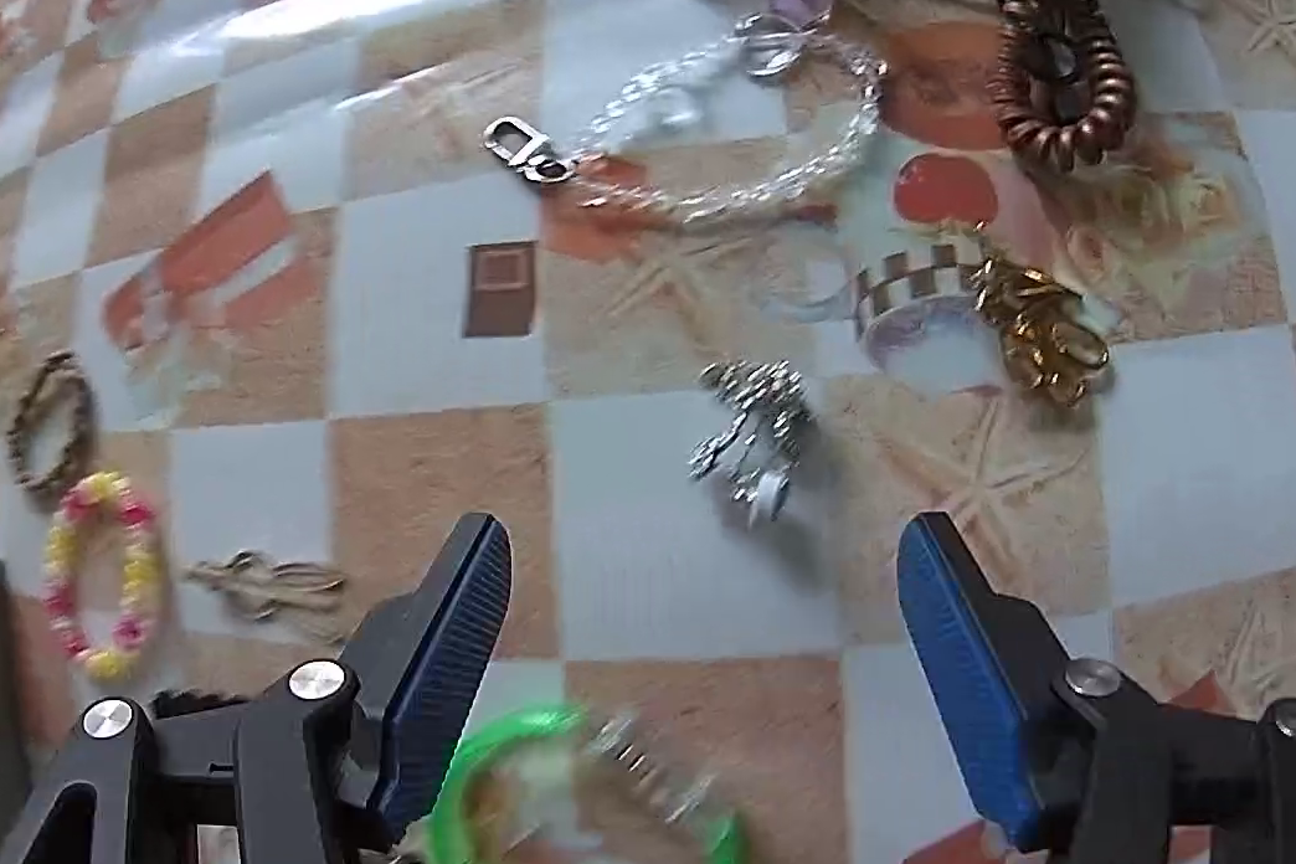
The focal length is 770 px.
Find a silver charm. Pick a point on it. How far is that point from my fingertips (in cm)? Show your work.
Where the fingertips would meet: at (706, 548), depth ≈ 12.9 cm
Silver charm: at (749, 440), depth ≈ 17.9 cm
Forward = object depth - fingertip depth = 17.9 - 12.9 = 5.0 cm
Right of the fingertips ≈ 1.0 cm
Down from the fingertips ≈ -1.2 cm
Straight-line distance = sqrt(forward^2 + right^2 + down^2) = sqrt(5.0^2 + 1.0^2 + (-1.2)^2) = 5.2 cm
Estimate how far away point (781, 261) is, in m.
0.187
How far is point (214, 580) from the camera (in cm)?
18.8
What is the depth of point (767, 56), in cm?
20.1
